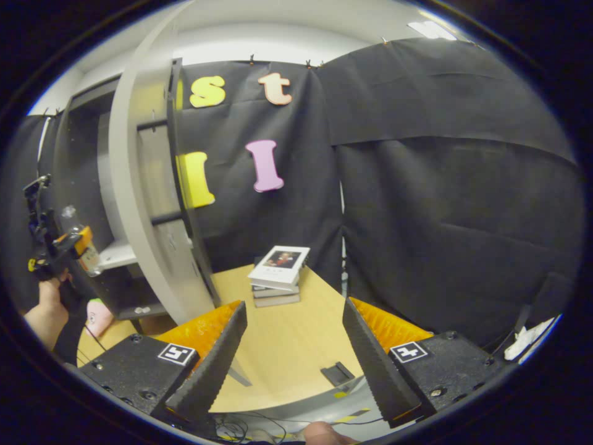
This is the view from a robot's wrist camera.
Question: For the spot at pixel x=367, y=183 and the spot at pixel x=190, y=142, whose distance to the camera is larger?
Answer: The spot at pixel x=367, y=183

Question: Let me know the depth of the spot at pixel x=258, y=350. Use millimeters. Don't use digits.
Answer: Four hundred sixteen millimetres

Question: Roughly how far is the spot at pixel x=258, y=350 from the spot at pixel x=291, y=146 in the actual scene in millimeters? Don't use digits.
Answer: One thousand seventy-eight millimetres

